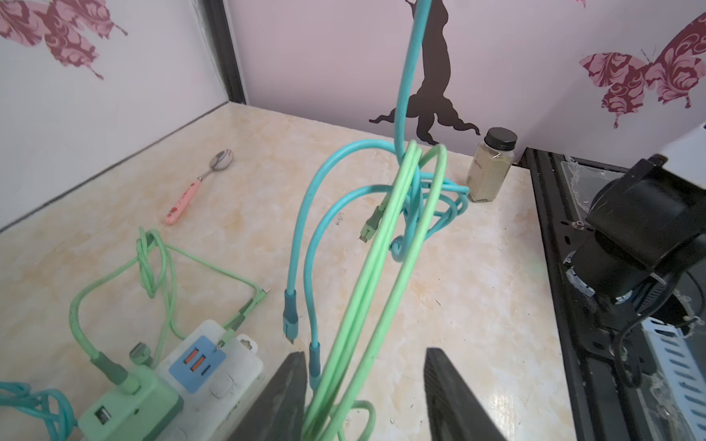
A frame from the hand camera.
[INFO] the surface at (284, 51) z-depth: 26 in
[INFO] measured distance the surface at (592, 18) to the surface at (284, 51): 24 in
[INFO] the surface at (592, 18) farther than the surface at (233, 314) by: 5 in
[INFO] more distant of the surface at (297, 58) / the surface at (657, 201): the surface at (297, 58)
